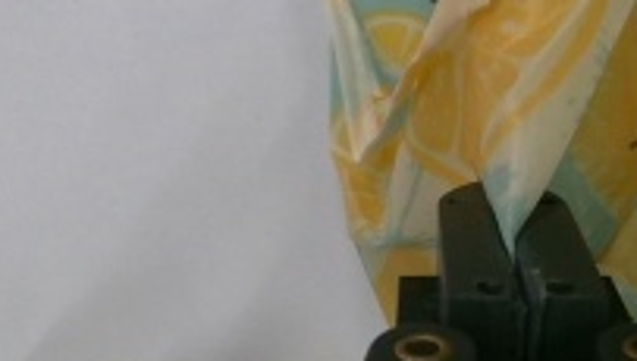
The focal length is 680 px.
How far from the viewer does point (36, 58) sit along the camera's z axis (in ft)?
0.755

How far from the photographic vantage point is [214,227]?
18.8 centimetres

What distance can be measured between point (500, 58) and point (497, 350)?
0.037 metres

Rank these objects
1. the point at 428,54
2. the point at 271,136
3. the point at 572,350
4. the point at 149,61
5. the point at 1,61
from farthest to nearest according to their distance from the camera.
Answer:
the point at 1,61 > the point at 149,61 > the point at 271,136 > the point at 428,54 > the point at 572,350

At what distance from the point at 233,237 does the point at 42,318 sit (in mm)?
58

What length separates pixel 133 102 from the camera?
0.211m

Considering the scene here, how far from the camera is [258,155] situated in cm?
19.1

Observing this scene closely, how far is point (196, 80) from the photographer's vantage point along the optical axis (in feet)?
0.677

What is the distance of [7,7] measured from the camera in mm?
242

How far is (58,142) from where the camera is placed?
21.6 centimetres

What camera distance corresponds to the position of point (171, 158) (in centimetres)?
20.0

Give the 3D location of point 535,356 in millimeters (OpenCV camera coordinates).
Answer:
(25, 20, 74)

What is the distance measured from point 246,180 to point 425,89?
0.096 m

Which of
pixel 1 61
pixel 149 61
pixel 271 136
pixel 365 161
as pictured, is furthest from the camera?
pixel 1 61

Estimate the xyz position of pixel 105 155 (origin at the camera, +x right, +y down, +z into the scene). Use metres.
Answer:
(-0.060, -0.007, 0.208)

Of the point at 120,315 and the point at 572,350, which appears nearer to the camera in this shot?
the point at 572,350

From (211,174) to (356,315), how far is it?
0.191 feet

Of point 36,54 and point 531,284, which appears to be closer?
point 531,284

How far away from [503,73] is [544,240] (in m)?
0.022

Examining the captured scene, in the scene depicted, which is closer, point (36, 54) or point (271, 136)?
point (271, 136)

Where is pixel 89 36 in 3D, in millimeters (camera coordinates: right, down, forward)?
(-69, -45, 226)

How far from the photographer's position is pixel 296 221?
18.0cm

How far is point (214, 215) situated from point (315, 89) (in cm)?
4.4
